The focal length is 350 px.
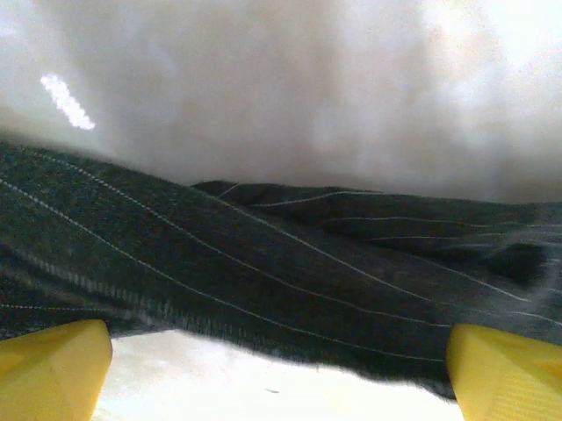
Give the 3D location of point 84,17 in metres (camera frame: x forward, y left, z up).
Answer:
(0.079, 0.044, 0.045)

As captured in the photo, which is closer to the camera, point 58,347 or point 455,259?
point 58,347

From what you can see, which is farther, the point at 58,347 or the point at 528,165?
the point at 528,165

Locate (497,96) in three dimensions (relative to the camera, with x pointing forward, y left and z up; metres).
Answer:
(0.102, -0.066, 0.035)

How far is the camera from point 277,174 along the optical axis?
102mm

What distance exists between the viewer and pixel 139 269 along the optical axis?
0.093m

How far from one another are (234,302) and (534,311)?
0.100 meters

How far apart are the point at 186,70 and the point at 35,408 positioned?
0.081 metres

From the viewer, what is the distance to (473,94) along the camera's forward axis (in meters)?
0.100

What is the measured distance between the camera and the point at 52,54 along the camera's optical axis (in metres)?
0.081

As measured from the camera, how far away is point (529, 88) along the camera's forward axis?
0.102 meters

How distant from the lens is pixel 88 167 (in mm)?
91

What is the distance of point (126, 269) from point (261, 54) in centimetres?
6.7

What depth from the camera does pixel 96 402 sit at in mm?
89

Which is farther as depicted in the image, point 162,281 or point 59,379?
point 162,281

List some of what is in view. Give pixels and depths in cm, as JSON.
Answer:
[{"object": "dark shirt", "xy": [263, 281], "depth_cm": 9.7}]

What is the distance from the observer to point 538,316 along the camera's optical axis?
0.115 m

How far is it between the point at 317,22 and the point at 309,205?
0.048m
